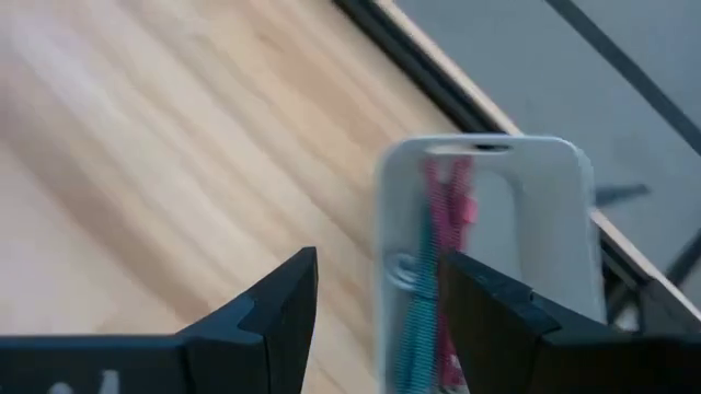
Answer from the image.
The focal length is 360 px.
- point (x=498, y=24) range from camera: 131.2 centimetres
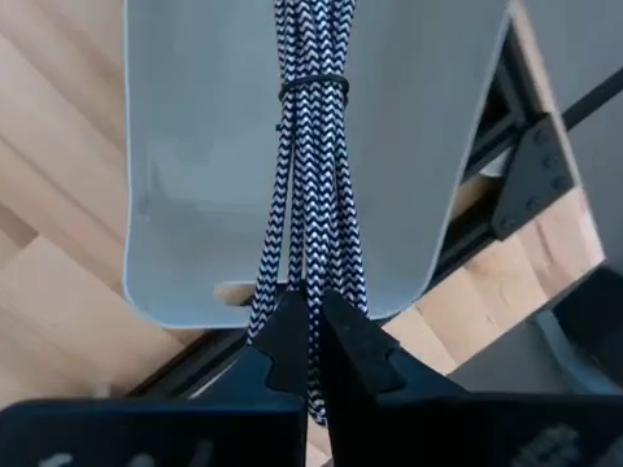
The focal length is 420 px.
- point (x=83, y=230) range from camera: 22.2 centimetres
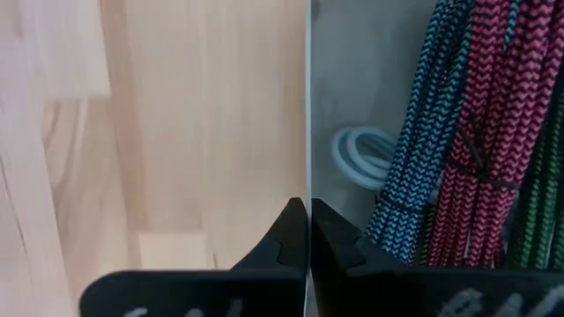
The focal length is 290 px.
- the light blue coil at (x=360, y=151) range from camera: 13.9 centimetres
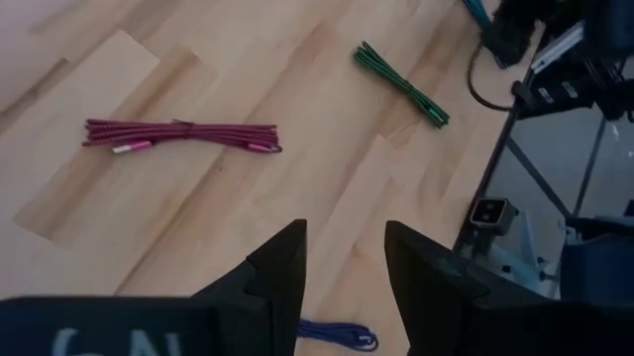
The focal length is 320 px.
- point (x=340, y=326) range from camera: 36.1 centimetres
